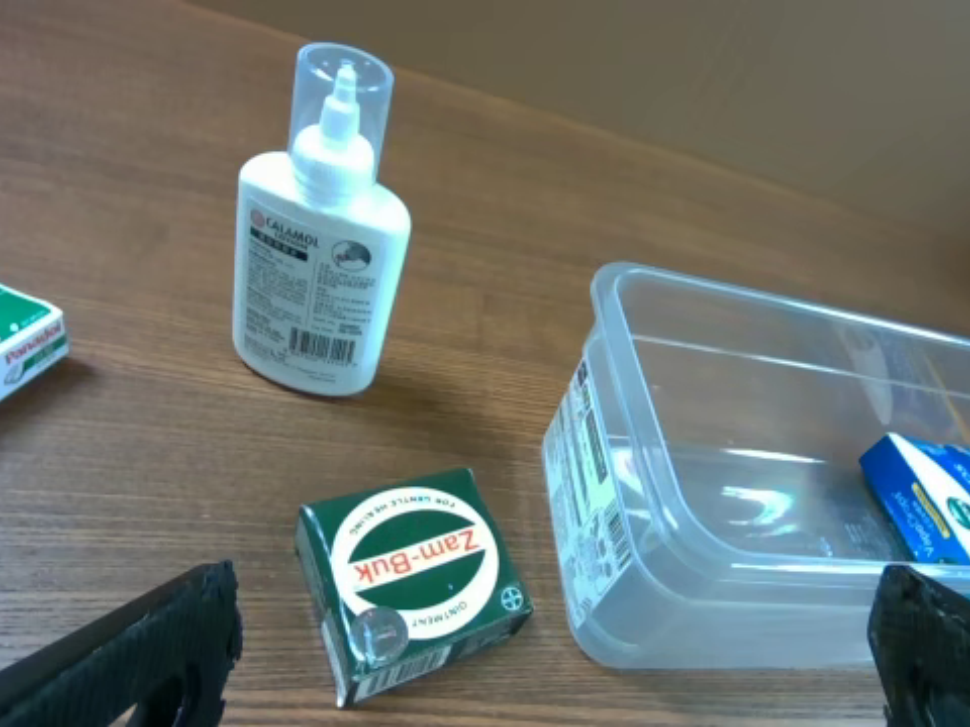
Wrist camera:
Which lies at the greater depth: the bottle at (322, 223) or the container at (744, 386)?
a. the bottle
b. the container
b
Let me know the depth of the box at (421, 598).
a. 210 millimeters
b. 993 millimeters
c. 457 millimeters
a
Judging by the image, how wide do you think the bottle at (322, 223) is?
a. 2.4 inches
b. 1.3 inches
a
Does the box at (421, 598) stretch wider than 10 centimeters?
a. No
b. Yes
a
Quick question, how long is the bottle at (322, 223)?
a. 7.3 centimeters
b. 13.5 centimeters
b
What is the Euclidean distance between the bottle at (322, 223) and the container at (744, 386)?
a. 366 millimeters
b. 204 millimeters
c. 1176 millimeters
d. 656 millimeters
b
